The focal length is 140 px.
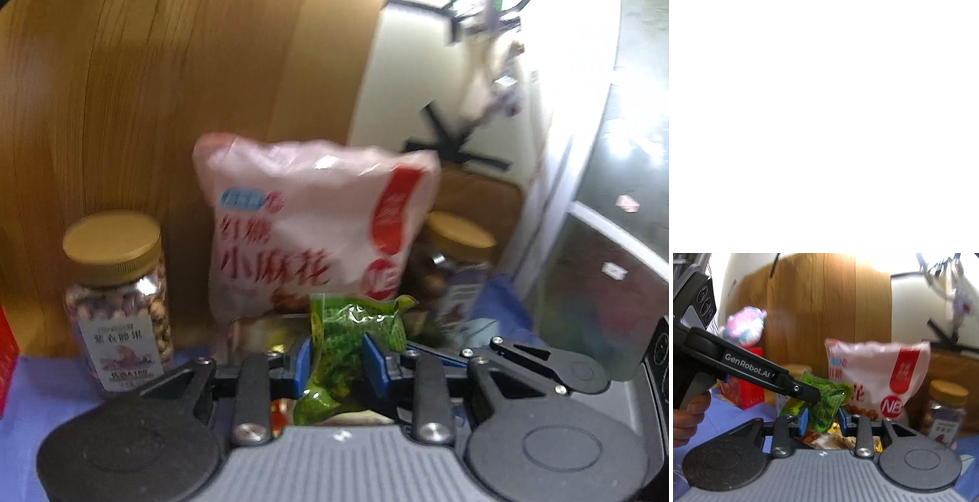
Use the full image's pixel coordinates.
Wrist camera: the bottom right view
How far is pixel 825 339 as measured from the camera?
1.212 ft

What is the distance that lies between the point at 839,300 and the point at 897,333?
0.16m

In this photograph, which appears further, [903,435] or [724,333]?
[724,333]

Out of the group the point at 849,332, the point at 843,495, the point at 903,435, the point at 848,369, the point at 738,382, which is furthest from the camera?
the point at 738,382

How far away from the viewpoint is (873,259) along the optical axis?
0.841ft

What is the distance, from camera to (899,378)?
245mm

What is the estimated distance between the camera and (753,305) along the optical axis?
47.8 cm

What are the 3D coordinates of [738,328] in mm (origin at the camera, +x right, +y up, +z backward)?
(-251, 141, -359)

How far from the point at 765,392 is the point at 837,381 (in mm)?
312

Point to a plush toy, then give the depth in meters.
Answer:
(743, 327), 0.370 meters

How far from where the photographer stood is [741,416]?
0.36 metres

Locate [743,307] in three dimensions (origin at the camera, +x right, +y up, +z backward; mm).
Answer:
(-343, 302, -504)

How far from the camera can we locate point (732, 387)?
420mm

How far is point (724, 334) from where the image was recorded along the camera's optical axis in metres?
0.36

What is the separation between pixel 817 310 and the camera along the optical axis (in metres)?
0.36

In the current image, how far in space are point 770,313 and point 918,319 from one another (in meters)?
0.46

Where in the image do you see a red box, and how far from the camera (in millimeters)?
[743,391], 408 millimeters

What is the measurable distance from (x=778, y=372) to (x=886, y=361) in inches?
8.64

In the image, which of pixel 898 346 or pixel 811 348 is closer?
pixel 898 346
